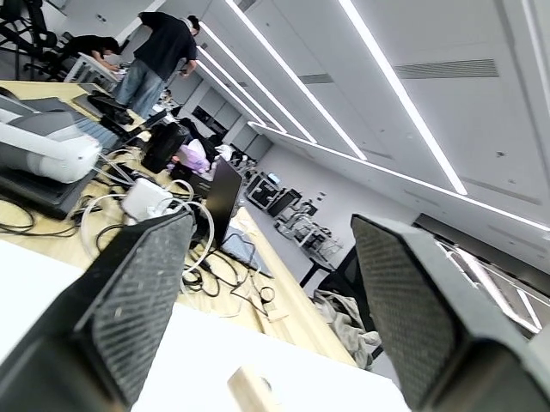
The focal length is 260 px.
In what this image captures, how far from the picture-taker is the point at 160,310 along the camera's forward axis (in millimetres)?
74

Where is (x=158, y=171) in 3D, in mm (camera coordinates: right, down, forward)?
(-446, -160, 1012)

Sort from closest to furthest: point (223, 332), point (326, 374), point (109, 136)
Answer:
point (223, 332) → point (326, 374) → point (109, 136)

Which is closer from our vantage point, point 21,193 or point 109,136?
point 21,193

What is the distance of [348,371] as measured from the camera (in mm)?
679

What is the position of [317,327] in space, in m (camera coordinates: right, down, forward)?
(0.139, 0.362, 0.817)

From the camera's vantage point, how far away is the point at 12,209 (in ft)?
1.208

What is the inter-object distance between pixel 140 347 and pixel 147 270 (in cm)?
1.9

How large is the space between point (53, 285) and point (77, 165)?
0.207 m

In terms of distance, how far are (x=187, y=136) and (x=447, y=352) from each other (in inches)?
46.08

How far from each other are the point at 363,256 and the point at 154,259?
0.067 metres

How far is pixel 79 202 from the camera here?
48.7 centimetres

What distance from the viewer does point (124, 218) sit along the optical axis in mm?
555

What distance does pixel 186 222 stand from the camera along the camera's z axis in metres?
0.092

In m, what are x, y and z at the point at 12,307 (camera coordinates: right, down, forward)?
(-0.260, 0.095, 0.255)

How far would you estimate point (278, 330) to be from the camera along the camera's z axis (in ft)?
2.044

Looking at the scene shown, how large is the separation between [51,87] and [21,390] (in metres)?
1.358

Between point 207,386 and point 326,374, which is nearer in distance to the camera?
point 207,386

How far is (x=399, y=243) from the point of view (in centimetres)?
6.9

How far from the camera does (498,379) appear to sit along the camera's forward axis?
4.5 centimetres

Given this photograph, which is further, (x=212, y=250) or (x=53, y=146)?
(x=212, y=250)

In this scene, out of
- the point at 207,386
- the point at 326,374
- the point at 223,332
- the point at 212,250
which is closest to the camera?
the point at 207,386

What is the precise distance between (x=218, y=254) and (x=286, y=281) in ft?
1.142
